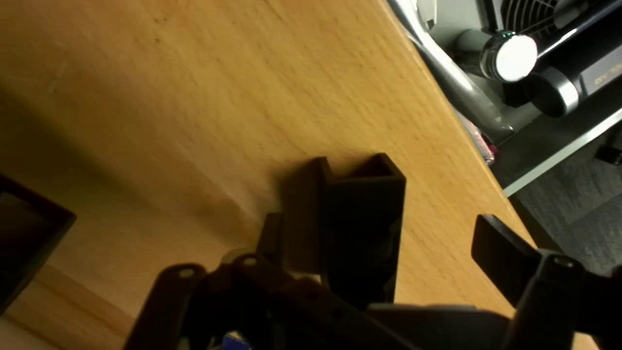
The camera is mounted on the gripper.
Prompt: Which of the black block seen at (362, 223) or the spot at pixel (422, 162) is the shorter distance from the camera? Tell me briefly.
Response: Going with the black block seen at (362, 223).

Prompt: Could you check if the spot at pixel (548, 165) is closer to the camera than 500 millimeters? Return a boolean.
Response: true

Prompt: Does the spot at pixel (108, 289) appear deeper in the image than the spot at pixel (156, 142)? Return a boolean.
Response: true

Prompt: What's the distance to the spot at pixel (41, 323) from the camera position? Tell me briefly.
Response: Its depth is about 206 millimeters.

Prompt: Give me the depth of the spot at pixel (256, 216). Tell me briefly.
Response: Approximately 191 millimeters.

